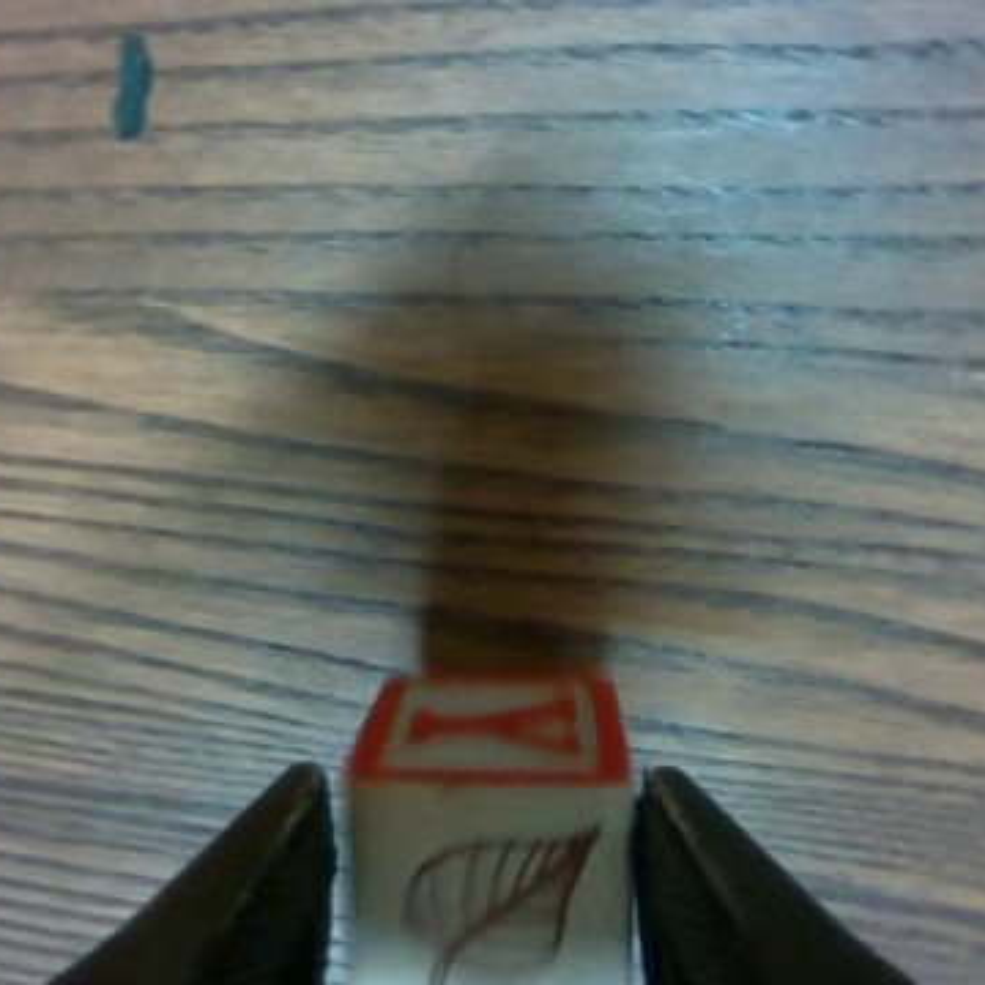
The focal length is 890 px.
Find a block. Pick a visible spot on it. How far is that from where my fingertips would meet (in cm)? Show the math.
Where the fingertips would meet: at (477, 814), depth ≈ 9.5 cm
Block: at (491, 770), depth ≈ 8.8 cm
Ahead = object depth − fingertip depth = 8.8 − 9.5 = -0.7 cm
Right of the fingertips ≈ 0.1 cm
Down from the fingertips ≈ -0.7 cm
Distance = √(ahead² + right² + down²) = √((-0.7)² + 0.1² + (-0.7)²) = 1.0 cm
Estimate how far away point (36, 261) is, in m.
0.122
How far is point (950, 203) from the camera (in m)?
0.109
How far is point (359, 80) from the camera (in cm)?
11.4
